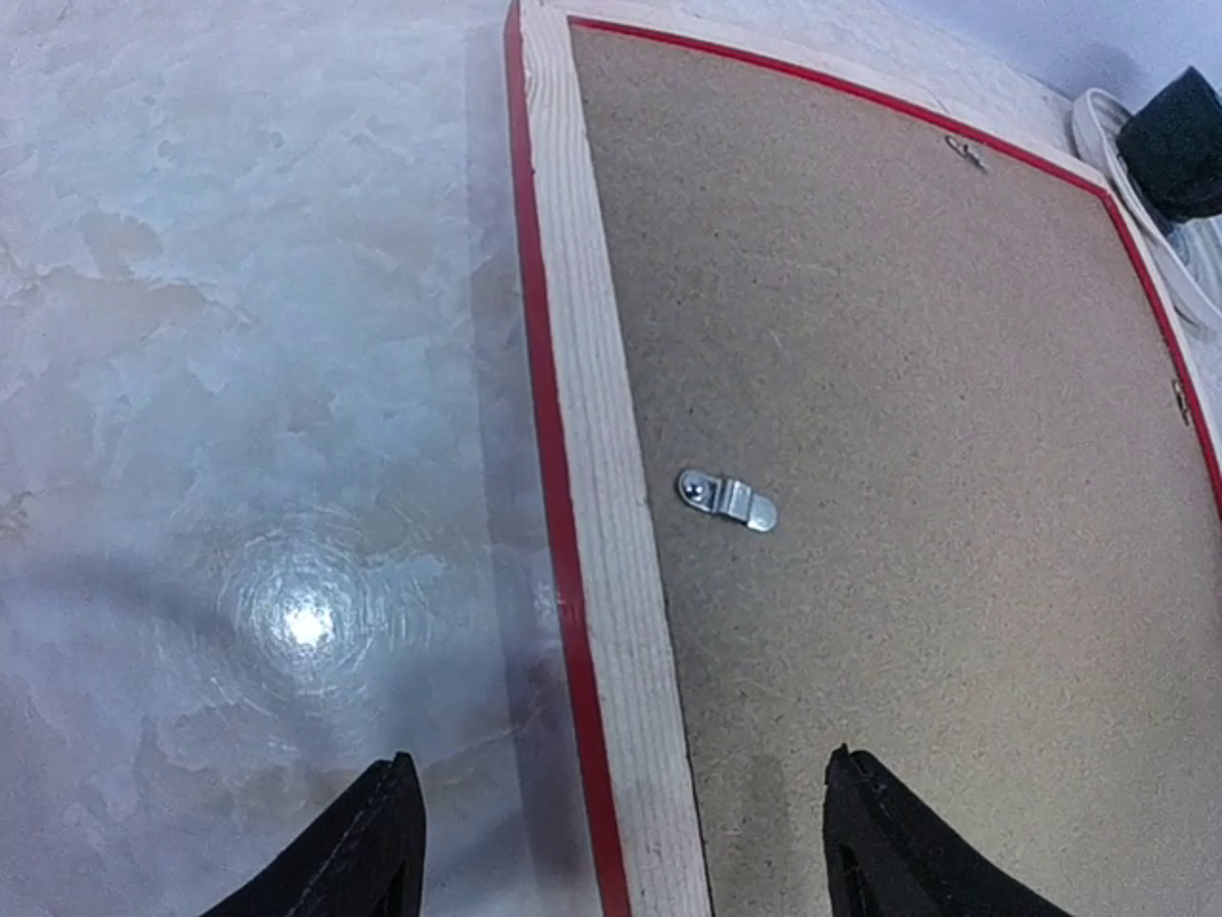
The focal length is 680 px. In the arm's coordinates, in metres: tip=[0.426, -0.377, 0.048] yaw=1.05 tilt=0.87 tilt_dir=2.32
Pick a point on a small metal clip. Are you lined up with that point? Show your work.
Small metal clip: at (728, 497)
Going straight down, the gripper lands at: (558, 772)
Gap right in the image: about 0.035 m
Gap up in the image: about 0.058 m
Image right, in the arm's axes = (cos(yaw), sin(yaw)) = (cos(1.05), sin(1.05)) = (0.498, 0.867)
Image up, in the arm's axes = (-sin(yaw), cos(yaw)) = (-0.867, 0.498)
Move = gap right * image right + gap up * image up = 0.035 * (0.498, 0.867) + 0.058 * (-0.867, 0.498) = (-0.033, 0.059) m
Goal = tip + move = (0.426, -0.377) + (-0.033, 0.059) = (0.393, -0.318) m
Distance to move = sqrt((-0.033)^2 + 0.059^2) = 0.068 m
Lined up (within 0.02 m)? 0.068 >= 0.02, so no
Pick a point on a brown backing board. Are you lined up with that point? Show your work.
Brown backing board: at (898, 335)
Going straight down, the gripper lands at: (558, 772)
Gap right in the image: about 0.095 m
Gap up in the image: about 0.111 m
Image right, in the arm's axes = (cos(yaw), sin(yaw)) = (cos(1.05), sin(1.05)) = (0.498, 0.867)
Image up, in the arm's axes = (-sin(yaw), cos(yaw)) = (-0.867, 0.498)
Move = gap right * image right + gap up * image up = 0.095 * (0.498, 0.867) + 0.111 * (-0.867, 0.498) = (-0.049, 0.138) m
Goal = tip + move = (0.426, -0.377) + (-0.049, 0.138) = (0.377, -0.239) m
Distance to move = sqrt((-0.049)^2 + 0.138^2) = 0.146 m
Lined up (within 0.02 m)? 0.146 >= 0.02, so no
